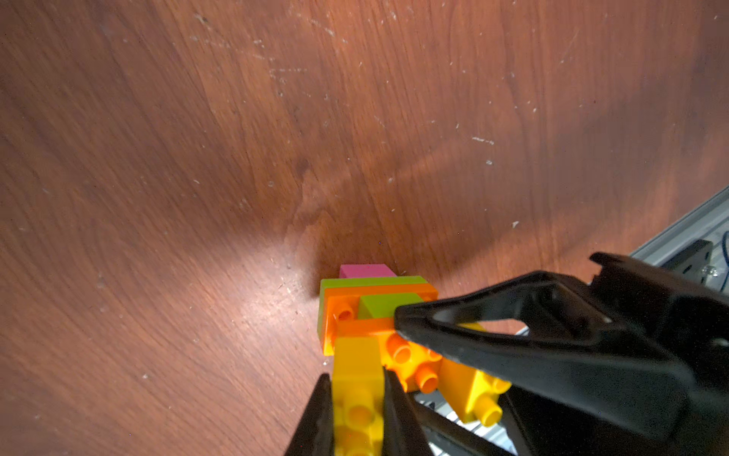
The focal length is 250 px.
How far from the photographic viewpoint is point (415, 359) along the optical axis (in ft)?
0.357

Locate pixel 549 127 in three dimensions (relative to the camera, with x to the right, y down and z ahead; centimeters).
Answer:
(13.8, -7.3, 18.5)

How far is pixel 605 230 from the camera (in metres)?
0.240

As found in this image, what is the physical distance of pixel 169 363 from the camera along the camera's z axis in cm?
14.5

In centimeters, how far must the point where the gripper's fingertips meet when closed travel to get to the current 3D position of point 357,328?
1.7

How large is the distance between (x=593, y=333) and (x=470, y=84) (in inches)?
5.40

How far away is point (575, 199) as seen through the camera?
21.6 centimetres

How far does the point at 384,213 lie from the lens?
16.2 cm

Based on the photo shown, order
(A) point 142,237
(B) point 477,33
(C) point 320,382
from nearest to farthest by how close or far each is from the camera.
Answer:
(C) point 320,382 < (A) point 142,237 < (B) point 477,33

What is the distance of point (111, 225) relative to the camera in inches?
4.67

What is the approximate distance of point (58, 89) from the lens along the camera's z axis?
0.101 meters

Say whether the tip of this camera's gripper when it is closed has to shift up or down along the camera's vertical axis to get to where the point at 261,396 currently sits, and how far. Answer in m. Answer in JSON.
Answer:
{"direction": "down", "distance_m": 0.051}

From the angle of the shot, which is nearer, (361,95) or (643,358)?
(643,358)

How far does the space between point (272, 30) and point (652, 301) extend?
0.178 meters

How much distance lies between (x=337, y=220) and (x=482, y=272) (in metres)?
0.128

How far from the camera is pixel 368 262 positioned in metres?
0.167

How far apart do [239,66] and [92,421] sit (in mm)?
195

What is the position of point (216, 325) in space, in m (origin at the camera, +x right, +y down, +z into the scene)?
(-0.082, 0.049, 0.147)

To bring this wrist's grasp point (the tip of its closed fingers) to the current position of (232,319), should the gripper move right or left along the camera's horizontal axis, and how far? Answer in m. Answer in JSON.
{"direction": "left", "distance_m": 0.074}

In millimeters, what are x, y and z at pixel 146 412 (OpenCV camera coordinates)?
(-124, 97, 149)

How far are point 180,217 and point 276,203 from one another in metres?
0.046

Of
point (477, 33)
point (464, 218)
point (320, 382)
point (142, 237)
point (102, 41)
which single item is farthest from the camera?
point (464, 218)

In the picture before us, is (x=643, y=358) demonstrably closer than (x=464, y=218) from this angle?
Yes

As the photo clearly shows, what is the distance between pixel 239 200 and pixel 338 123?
0.065m

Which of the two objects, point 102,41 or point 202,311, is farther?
point 202,311

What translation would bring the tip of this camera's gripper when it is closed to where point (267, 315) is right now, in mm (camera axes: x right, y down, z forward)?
(-56, -4, 60)

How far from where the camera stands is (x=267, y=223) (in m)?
0.141
